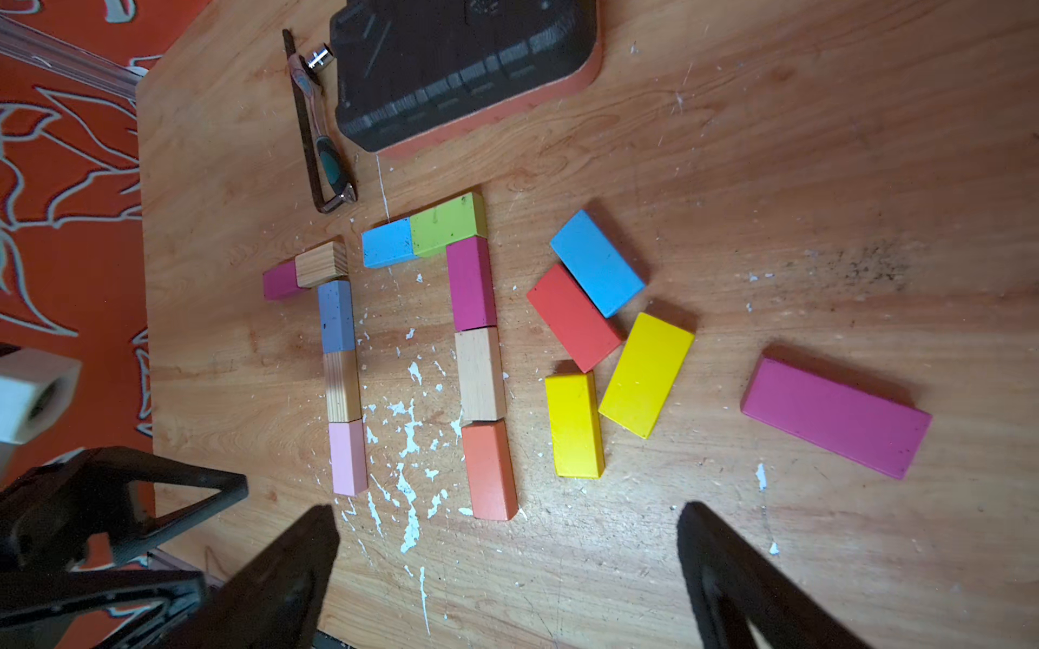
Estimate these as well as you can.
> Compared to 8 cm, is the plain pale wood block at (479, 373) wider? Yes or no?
no
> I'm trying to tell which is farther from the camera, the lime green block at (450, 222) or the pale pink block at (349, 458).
pale pink block
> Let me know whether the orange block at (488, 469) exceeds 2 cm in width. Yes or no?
yes
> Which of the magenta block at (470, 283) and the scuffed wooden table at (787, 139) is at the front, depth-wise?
scuffed wooden table
